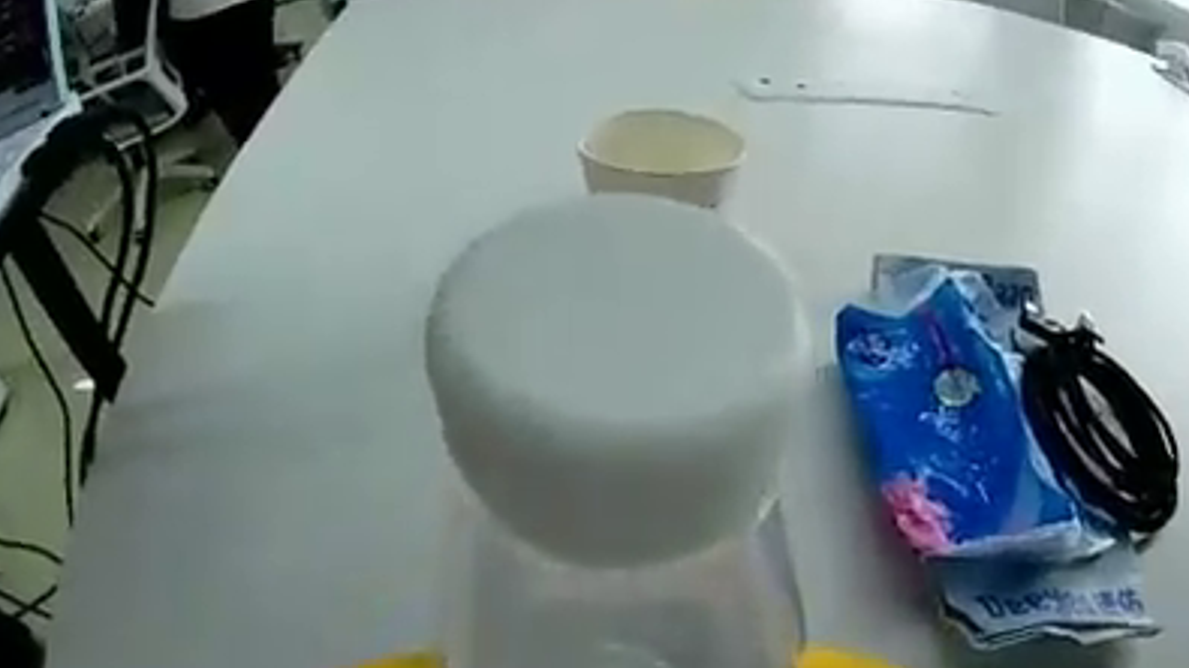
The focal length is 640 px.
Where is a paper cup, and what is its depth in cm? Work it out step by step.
Position in the image: (690, 142)
Endpoints: (583, 144), (738, 166)
Span in pixels = √((738 - 583)² + (166 - 144)²) = 157 px
Actual span ≈ 7.1 cm
Distance = focal length · actual span / span in pixels = 640 · 7.1 / 157 = 28.9 cm
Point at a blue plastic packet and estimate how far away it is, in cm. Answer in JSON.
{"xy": [970, 488], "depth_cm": 21.0}
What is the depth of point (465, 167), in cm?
41.3
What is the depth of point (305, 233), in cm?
36.4
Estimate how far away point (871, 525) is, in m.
0.23
